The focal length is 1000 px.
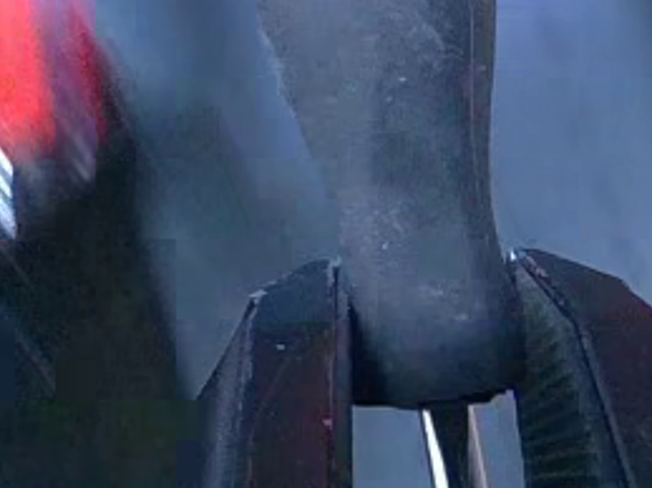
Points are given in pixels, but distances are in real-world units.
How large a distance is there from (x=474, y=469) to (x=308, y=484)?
0.039m

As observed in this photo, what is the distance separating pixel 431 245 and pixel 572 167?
0.180m

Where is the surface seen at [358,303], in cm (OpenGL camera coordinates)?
(0.3, -0.6, -9.5)

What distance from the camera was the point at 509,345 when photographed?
0.302 ft

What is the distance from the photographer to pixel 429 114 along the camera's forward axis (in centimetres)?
8.8

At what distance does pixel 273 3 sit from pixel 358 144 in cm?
1.5

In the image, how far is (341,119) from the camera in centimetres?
9.0

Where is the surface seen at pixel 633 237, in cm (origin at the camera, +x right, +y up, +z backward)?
(8.6, 0.2, -27.6)

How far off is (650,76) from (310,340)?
19.4cm

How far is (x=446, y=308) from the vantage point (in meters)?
0.091

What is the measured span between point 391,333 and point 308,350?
0.043 ft

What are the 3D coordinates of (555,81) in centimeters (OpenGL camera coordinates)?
(5.8, 4.1, -24.7)

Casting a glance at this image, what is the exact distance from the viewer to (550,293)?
0.088m

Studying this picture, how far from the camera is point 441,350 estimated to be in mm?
92

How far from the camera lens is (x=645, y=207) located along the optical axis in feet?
0.891

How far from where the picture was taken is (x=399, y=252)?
9.1cm

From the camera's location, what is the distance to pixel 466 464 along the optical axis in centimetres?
10.0
